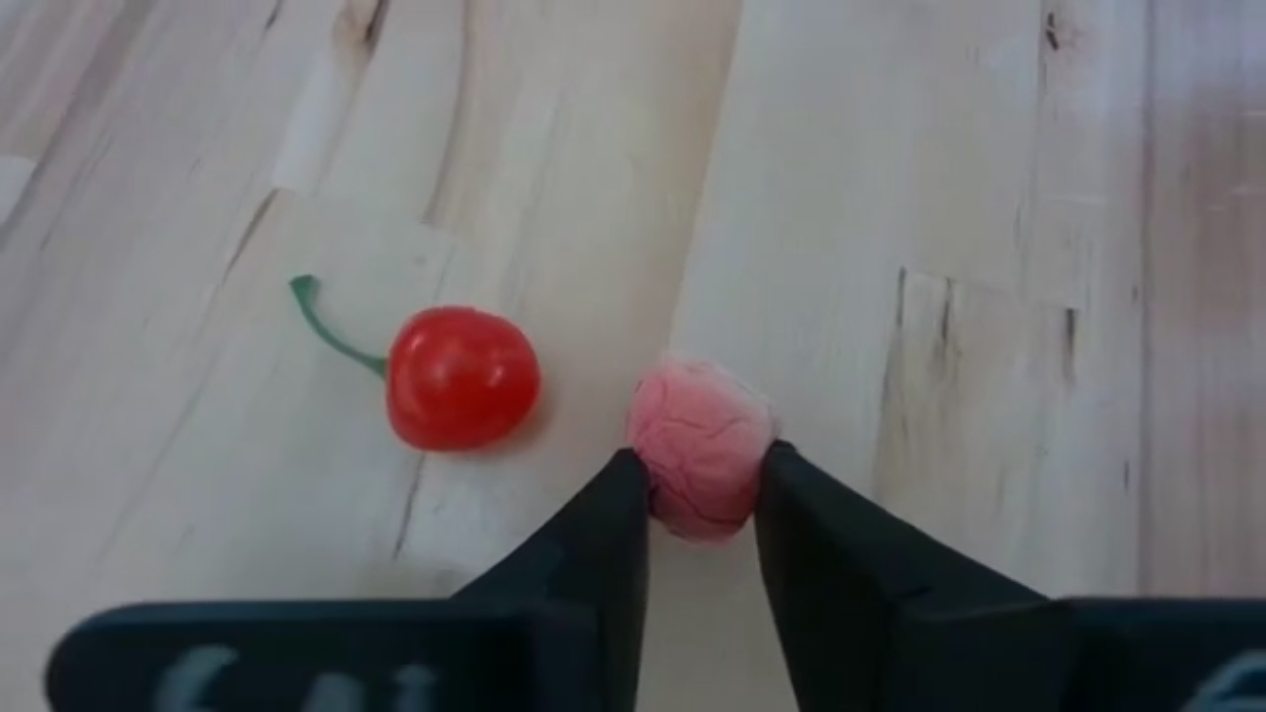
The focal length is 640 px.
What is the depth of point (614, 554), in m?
0.07
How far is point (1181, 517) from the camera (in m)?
0.12
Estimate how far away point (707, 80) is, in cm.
14.2
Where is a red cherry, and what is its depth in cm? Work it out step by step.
Pixel: (459, 368)
Endpoints: (396, 431), (419, 313)
Apparent size = √((419 − 396)² + (431 − 313)²) = 120 px
Real size ≈ 2.0 cm
Distance = focal length × real size / apparent size = 640 × 2.0 / 120 = 10.7 cm
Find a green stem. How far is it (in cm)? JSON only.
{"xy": [305, 285], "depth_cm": 12.5}
